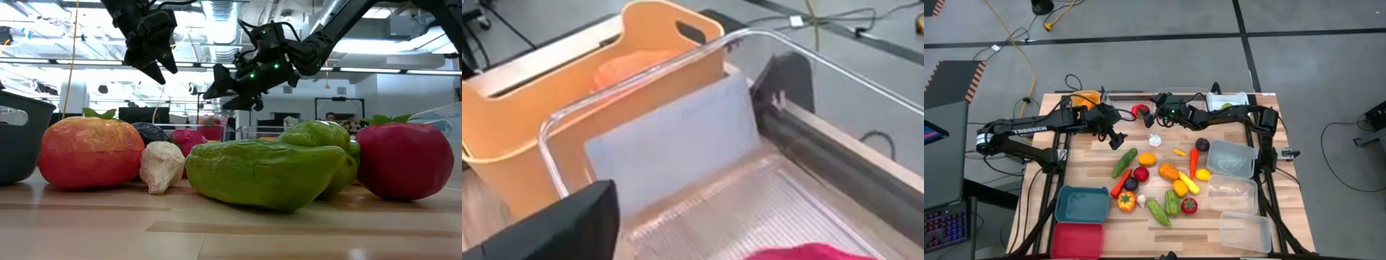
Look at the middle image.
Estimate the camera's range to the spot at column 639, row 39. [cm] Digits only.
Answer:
48.1
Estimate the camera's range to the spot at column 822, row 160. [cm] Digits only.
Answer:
33.8
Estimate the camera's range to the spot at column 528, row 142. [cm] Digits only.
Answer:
44.9
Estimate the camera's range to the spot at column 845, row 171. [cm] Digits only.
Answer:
32.4
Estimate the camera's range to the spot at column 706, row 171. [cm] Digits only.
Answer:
35.2
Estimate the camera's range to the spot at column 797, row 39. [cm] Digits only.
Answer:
224.8
